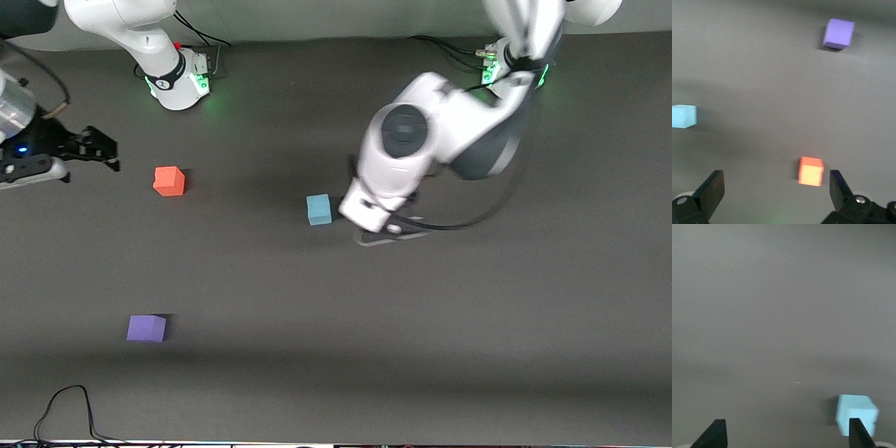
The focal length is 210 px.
how much to nudge the hand left or right for the blue block seen at 857,414
Use millimetres. Reply in plain English.
The side offset from the fingertips to the blue block seen at 857,414 works out to 115 millimeters to the right.
From the fingertips, how far forward (along the gripper axis) is the blue block seen at 857,414 in millimetres? Reply in plain English.
Only counting the approach direction, the blue block seen at 857,414 is forward of the fingertip plane by 229 millimeters.
